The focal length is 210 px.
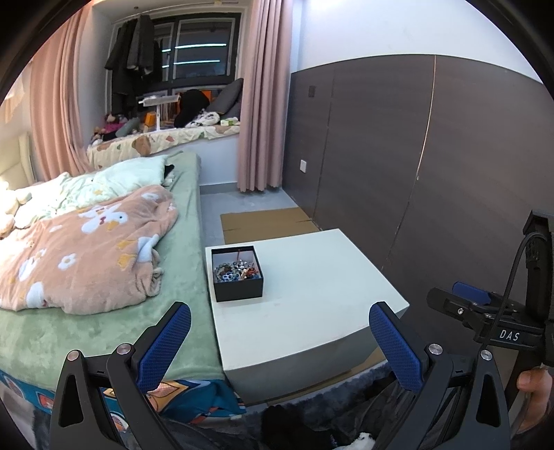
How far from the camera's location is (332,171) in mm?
1256

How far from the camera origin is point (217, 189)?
1926 mm

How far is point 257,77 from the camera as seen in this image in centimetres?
131.2

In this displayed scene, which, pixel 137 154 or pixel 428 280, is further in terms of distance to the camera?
pixel 137 154

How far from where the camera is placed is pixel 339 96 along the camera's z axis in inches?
40.08

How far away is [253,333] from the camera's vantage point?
0.375 meters

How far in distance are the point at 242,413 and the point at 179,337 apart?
434 mm

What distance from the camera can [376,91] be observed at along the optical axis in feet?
2.478

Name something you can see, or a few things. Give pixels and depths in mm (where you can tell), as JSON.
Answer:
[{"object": "low white table", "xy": [312, 291], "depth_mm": 477}, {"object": "small black open box", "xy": [237, 277]}, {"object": "bed", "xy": [181, 254], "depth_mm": 548}, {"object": "pink blanket", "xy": [87, 242]}, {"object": "dark wall panel", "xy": [416, 156], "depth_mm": 670}]

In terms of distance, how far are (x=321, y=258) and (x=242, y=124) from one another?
56.80 inches

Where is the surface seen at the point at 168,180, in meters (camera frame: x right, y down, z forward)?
(-0.557, -0.302, 0.949)

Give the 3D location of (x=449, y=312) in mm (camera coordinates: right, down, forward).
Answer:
(136, 57, 121)

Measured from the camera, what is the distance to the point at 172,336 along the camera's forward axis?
8.7 centimetres

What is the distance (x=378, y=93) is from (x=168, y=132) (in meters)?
1.585

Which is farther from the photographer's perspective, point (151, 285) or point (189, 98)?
point (189, 98)

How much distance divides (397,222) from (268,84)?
1422 millimetres

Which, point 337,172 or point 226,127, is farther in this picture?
point 226,127

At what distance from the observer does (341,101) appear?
3.324ft
